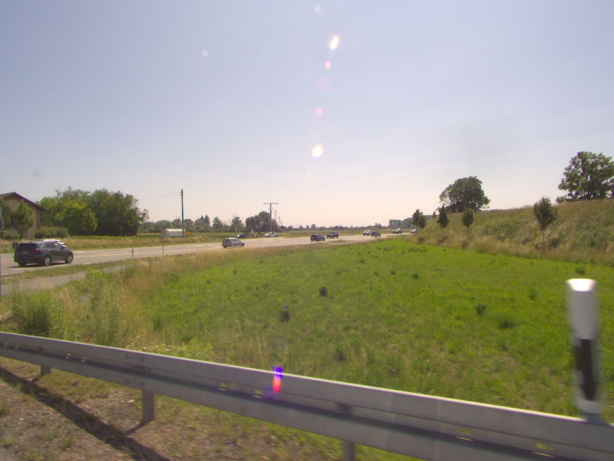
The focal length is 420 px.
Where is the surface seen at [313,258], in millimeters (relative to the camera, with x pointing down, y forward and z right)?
(2915, 44519, 663)

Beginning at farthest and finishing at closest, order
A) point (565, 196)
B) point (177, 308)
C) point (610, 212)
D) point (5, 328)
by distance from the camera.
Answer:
point (565, 196)
point (610, 212)
point (177, 308)
point (5, 328)

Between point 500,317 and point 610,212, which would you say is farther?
point 610,212

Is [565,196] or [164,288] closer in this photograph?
[164,288]

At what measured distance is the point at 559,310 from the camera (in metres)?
17.3

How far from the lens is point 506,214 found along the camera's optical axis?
62.9 meters

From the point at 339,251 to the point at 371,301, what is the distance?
38896 mm

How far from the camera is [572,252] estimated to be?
3949 centimetres

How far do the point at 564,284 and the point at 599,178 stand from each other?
43638 millimetres

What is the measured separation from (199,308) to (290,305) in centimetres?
393

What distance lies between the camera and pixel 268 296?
20.8 m

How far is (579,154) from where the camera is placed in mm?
62975

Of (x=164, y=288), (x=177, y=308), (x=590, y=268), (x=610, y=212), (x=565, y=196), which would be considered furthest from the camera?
(x=565, y=196)

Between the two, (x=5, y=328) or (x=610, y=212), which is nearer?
(x=5, y=328)

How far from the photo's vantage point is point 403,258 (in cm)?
4629

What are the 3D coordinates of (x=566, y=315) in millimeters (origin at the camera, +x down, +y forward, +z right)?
(3152, 16324, 9947)

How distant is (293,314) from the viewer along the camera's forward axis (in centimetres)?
1675

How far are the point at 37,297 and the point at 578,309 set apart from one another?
62.7 ft

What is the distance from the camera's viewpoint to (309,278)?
28.1 m

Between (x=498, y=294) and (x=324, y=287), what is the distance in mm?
8558

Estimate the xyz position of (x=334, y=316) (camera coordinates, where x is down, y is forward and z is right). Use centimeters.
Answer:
(320, 1615, 105)

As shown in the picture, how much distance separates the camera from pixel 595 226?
4209 cm

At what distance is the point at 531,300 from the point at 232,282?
16071 mm
